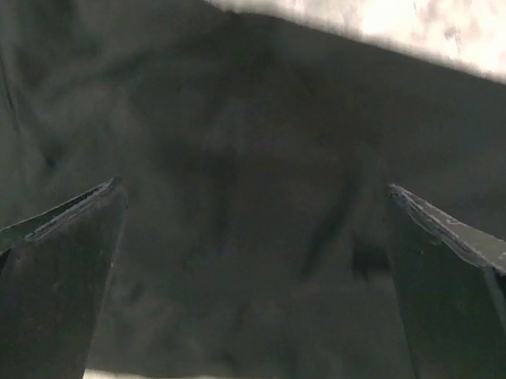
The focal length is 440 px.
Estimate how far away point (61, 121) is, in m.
0.23
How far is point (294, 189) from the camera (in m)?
0.26
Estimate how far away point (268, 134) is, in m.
0.25
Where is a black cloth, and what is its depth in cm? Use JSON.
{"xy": [256, 132], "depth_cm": 24.8}
